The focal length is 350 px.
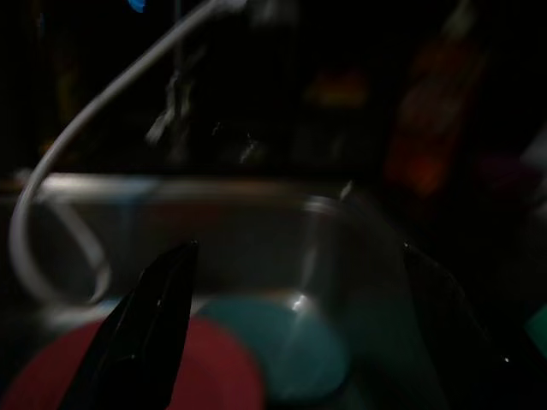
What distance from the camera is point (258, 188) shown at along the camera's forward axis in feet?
1.617

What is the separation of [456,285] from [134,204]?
432 mm

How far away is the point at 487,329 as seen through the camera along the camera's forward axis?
7.2cm

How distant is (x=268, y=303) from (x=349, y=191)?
0.211 metres

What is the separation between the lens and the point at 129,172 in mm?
470

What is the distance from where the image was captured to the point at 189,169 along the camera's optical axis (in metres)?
0.489

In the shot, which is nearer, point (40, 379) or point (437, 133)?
point (40, 379)

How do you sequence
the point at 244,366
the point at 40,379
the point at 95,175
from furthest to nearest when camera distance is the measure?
1. the point at 95,175
2. the point at 244,366
3. the point at 40,379

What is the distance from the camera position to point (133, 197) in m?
0.449

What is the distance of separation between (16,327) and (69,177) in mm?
201

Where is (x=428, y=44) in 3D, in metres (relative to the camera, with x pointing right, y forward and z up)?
(0.203, 0.444, 0.209)

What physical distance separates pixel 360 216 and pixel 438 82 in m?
0.201

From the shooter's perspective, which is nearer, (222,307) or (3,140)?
(3,140)

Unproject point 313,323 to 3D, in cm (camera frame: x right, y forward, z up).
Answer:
(5.8, 49.6, -17.2)

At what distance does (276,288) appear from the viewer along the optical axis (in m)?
0.532

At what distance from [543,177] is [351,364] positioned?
0.335 meters

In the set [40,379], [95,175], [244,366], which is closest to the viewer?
[40,379]

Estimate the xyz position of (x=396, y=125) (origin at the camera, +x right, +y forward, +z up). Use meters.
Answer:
(0.175, 0.486, 0.113)

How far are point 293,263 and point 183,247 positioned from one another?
0.430 metres

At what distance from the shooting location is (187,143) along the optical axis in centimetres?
50.0

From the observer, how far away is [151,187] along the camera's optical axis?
0.461 m

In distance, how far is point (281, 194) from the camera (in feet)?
1.627

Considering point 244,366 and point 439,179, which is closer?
point 244,366
